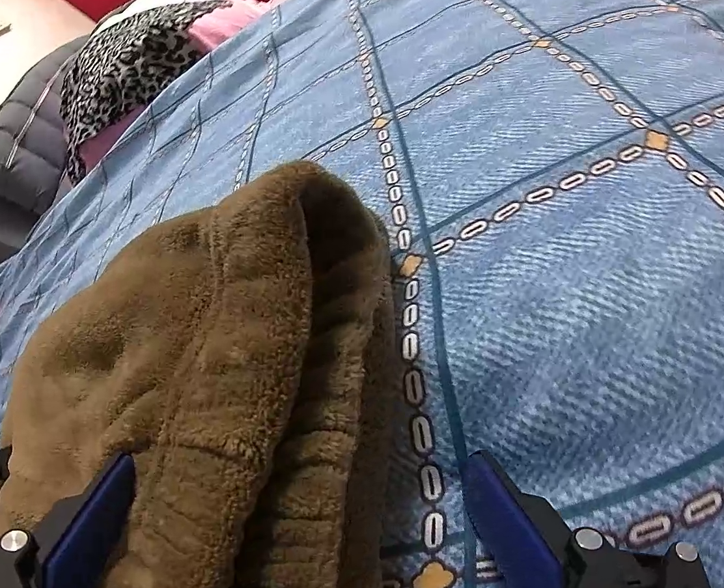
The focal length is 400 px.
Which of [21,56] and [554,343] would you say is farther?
[21,56]

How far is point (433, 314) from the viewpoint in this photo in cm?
14.4

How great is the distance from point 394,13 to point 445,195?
28.9 cm

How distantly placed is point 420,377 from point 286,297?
0.06 metres

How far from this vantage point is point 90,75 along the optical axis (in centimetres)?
89.5

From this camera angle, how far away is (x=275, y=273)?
99 millimetres

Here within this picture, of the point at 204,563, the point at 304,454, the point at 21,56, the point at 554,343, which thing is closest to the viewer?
the point at 204,563

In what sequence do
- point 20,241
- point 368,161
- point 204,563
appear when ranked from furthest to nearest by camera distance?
point 20,241, point 368,161, point 204,563

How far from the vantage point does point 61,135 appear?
1307mm

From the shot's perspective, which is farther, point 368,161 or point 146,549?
point 368,161

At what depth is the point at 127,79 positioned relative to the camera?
2.684 feet

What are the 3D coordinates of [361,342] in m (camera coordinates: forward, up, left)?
(0.107, -0.013, 0.000)

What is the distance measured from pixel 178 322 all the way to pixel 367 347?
5.7 centimetres

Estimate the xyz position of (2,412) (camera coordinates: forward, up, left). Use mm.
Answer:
(393, -162, 529)

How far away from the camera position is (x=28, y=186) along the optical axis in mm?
1075

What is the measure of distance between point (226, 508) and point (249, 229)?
0.228 ft

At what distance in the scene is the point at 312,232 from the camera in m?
0.12

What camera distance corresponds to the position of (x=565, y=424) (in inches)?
3.83

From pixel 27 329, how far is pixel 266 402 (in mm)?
659

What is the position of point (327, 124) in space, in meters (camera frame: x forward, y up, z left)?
(0.277, 0.126, 0.021)

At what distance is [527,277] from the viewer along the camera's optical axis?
13.0 centimetres

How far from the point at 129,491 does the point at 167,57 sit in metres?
1.09

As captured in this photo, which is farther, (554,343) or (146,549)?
(554,343)
